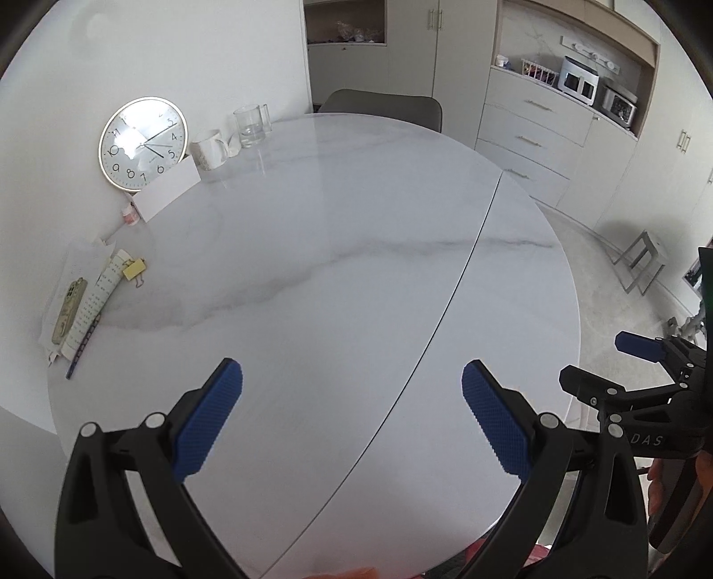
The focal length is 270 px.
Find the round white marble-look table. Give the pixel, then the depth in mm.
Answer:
[339,276], 412 mm

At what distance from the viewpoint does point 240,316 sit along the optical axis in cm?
37.4

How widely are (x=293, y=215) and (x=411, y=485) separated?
0.477 metres

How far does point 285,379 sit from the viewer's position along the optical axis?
320 millimetres

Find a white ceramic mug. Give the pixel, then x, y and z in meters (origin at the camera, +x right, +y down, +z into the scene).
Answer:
[209,149], at (-0.386, -0.385, 0.599)

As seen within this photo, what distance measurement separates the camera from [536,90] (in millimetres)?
1144

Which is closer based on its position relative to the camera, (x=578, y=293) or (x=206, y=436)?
(x=206, y=436)

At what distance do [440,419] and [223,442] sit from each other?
0.263m

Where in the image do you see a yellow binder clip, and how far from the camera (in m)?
(134,269), 0.417 m

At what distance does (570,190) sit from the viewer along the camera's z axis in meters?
1.496

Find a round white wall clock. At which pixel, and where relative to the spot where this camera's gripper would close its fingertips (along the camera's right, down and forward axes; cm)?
[142,142], offset (-52.7, -40.9, 33.1)

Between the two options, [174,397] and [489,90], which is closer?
[174,397]

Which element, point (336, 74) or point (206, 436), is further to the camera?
point (336, 74)

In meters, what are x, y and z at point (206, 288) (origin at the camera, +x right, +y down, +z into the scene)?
(-0.238, -0.005, 0.405)

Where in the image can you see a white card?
(167, 191)

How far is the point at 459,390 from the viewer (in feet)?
1.002

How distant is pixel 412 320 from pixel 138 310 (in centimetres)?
46.5

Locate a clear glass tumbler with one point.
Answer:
(250,127)

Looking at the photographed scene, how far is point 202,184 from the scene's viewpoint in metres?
0.606

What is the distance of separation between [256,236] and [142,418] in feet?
1.203

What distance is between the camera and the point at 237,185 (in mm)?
583

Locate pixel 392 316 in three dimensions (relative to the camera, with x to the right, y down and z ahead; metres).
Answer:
(0.055, 0.034, 0.370)

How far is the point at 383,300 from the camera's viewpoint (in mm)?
386
